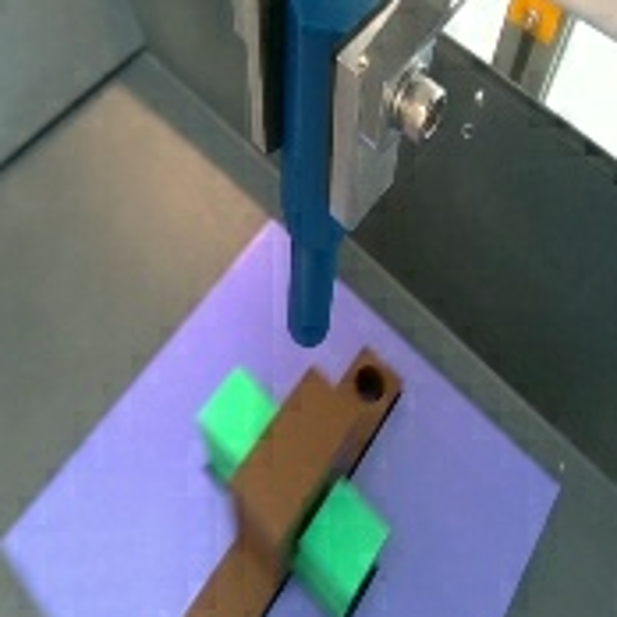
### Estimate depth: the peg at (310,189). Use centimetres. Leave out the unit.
15.3

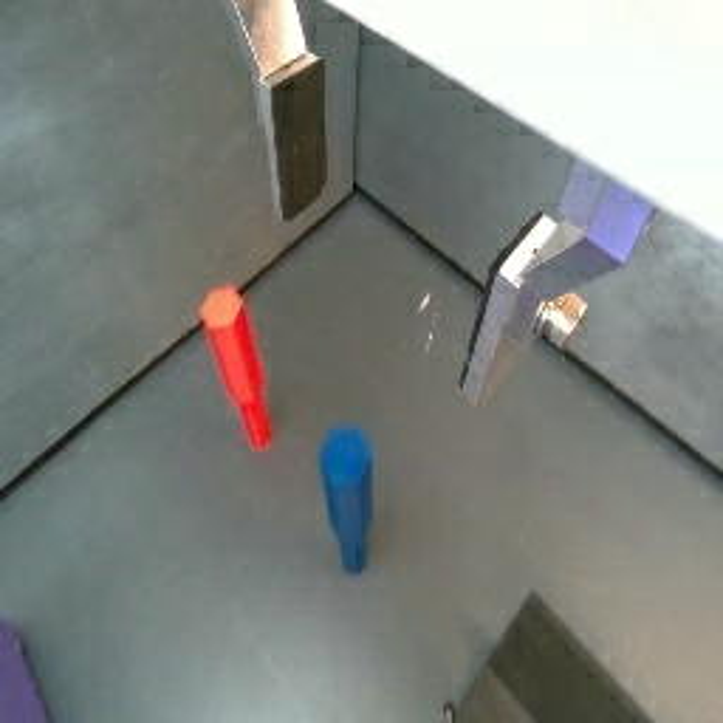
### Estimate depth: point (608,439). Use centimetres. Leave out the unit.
30.4

